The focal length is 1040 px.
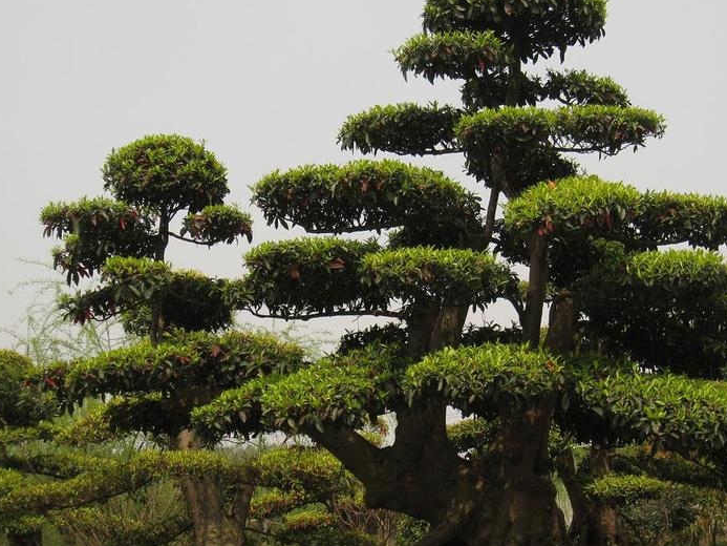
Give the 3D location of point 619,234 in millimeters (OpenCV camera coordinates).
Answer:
(2095, -314, 8439)

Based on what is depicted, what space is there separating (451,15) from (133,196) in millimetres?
3278

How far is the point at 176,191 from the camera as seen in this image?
372 inches

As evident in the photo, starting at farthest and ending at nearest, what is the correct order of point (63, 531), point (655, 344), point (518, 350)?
1. point (63, 531)
2. point (655, 344)
3. point (518, 350)

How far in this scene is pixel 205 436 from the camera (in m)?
8.22

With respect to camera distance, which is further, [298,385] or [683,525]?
[683,525]

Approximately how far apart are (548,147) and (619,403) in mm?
2408

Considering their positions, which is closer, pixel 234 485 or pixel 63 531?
pixel 234 485

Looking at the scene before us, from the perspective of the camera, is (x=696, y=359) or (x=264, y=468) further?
(x=264, y=468)

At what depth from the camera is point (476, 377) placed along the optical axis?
23.0 feet

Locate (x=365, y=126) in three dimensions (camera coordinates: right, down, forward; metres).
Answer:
(0.02, -1.25, 8.90)

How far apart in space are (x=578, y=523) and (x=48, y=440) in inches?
315

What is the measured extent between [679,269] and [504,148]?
188 cm

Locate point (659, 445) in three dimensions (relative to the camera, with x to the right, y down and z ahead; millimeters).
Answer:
(2337, 1363, 8132)

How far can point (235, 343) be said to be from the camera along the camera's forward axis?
839cm

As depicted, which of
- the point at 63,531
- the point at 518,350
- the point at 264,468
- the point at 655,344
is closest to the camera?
the point at 518,350

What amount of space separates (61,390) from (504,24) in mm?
4871

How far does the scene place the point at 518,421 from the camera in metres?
8.37

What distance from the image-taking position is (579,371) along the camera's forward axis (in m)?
7.36

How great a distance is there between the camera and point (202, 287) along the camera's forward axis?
360 inches

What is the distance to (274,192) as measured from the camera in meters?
8.36

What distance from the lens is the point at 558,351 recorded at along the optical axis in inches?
331

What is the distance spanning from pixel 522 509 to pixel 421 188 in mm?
2697
